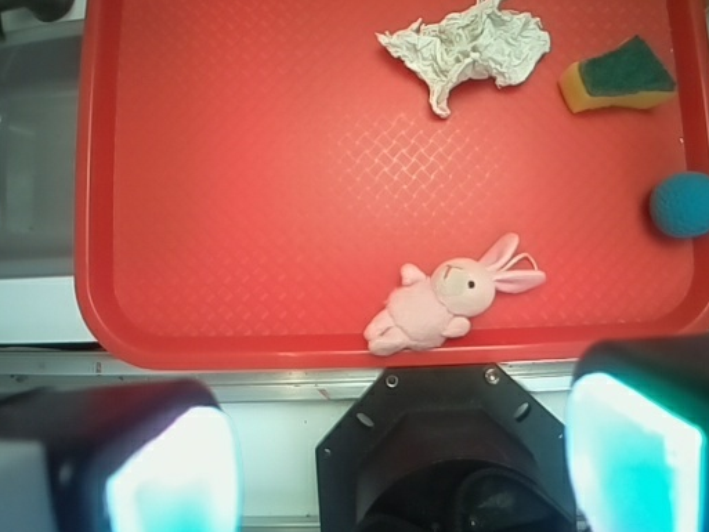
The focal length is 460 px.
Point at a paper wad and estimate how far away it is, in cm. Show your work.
Position in the image: (467, 43)
Edges: (416, 73), (539, 18)
Size in the image = √((539 − 416)² + (73 − 18)²) = 135 px
True size ≈ 8.7 cm
Distance = focal length × true size ÷ size in the image = 460 × 8.7 ÷ 135 = 29.6 cm
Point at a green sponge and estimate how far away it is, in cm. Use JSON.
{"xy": [618, 76], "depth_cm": 27.0}
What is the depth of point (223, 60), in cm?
28.9
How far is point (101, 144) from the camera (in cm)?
27.8
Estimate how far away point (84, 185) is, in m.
0.269
